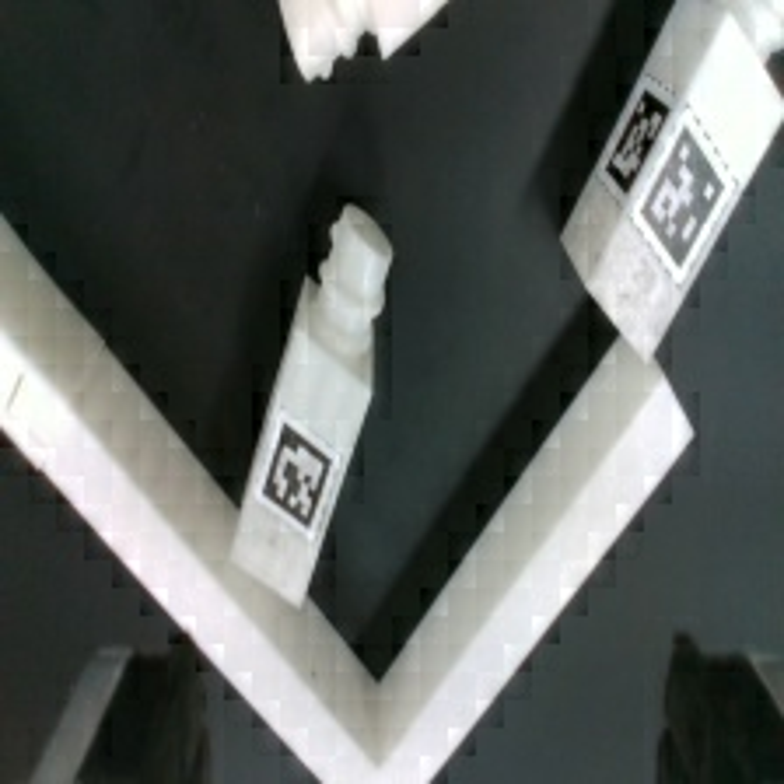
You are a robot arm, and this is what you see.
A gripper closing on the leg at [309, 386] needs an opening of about 0.031 m.
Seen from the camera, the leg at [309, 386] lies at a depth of 0.195 m.
